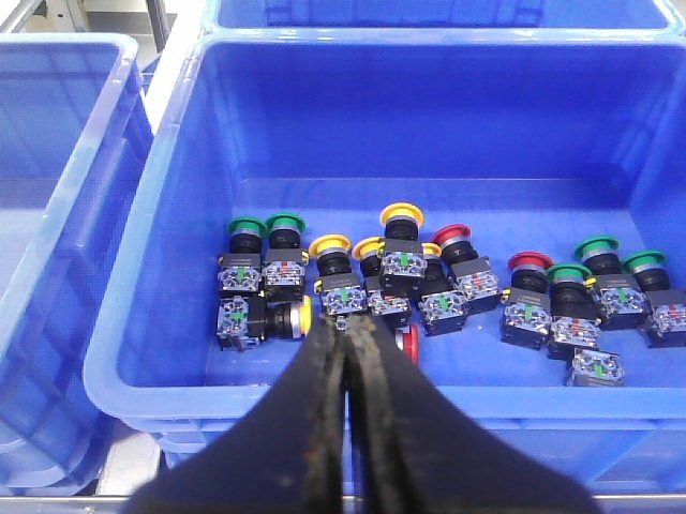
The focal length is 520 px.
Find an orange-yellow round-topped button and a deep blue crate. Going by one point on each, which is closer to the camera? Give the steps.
Orange-yellow round-topped button: at (397, 209), depth ≈ 46.1 cm
Deep blue crate: at (494, 16), depth ≈ 73.6 cm
Compare the depths: 46.1 < 73.6
Closer: orange-yellow round-topped button
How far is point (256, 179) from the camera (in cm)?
55.4
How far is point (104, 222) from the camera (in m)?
0.354
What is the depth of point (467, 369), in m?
0.423
